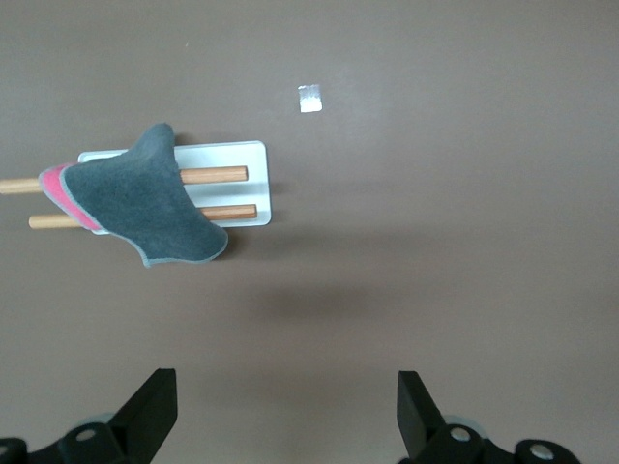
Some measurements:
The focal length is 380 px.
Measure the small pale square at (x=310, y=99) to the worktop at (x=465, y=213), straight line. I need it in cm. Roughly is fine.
roughly 24 centimeters
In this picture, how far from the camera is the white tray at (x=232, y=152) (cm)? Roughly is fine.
Estimated at 47 centimeters.
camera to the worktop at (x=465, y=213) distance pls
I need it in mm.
About 481 millimeters.
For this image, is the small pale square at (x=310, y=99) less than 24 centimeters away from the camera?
nope
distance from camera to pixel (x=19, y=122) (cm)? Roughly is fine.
47 centimeters from the camera.
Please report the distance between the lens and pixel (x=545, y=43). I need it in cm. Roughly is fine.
Close to 44 centimeters.
